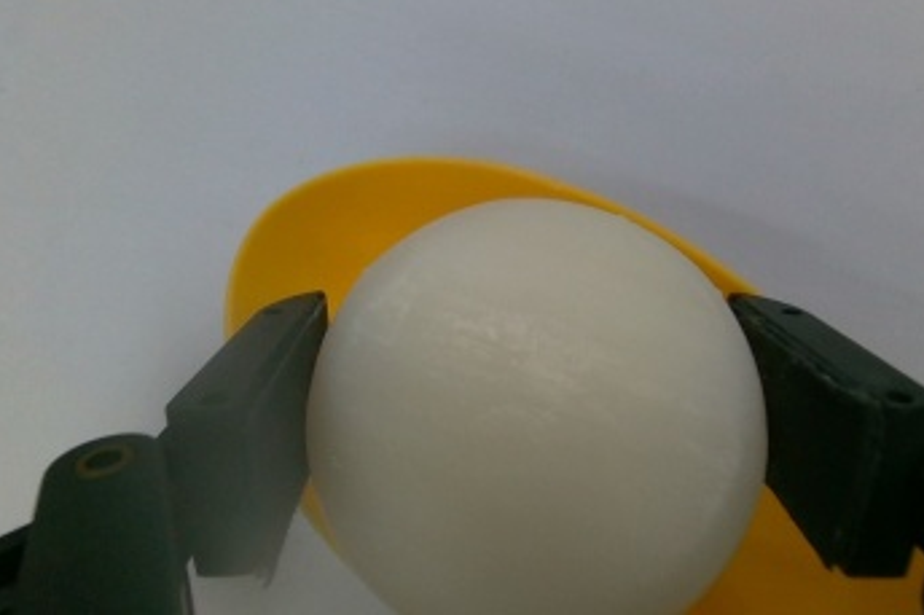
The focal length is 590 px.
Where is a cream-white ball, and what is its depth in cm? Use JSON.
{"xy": [535, 404], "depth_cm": 6.8}
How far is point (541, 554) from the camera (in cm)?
6.6
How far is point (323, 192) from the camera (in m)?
0.125
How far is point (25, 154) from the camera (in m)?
0.207
